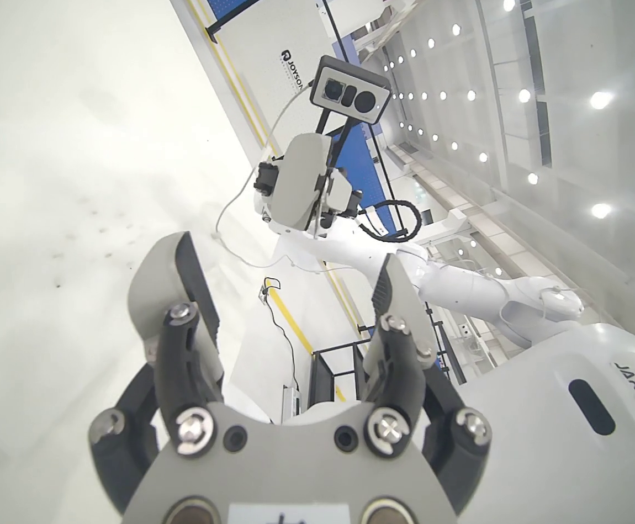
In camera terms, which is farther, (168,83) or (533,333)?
(533,333)

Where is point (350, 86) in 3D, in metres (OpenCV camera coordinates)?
(0.028, -0.147, 0.218)

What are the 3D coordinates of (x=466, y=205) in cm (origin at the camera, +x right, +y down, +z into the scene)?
(303.2, -114.5, 551.2)

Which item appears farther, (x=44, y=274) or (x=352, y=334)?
(x=352, y=334)

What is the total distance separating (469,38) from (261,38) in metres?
4.023

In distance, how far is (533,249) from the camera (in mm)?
4785

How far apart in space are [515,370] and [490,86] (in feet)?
18.762

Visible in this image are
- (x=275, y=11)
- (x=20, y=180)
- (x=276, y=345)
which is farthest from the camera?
(x=275, y=11)

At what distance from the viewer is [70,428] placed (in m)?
0.165

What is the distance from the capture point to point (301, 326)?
97.88 inches

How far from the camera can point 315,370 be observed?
2.289 m

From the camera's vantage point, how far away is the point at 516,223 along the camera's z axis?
500.2 cm

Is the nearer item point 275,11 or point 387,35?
point 275,11

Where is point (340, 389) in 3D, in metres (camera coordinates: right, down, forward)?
(0.252, 1.369, 2.865)

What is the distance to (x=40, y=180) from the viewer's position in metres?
0.183

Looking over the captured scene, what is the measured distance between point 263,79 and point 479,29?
3963 millimetres

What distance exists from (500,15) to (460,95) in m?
1.519

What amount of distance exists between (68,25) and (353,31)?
561.8cm

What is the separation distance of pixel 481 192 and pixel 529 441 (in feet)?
20.437

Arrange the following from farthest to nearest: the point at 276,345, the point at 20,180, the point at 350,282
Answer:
the point at 350,282, the point at 276,345, the point at 20,180

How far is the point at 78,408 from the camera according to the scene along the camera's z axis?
0.570 feet

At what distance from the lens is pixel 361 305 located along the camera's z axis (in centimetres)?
402.1

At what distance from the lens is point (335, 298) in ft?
12.885
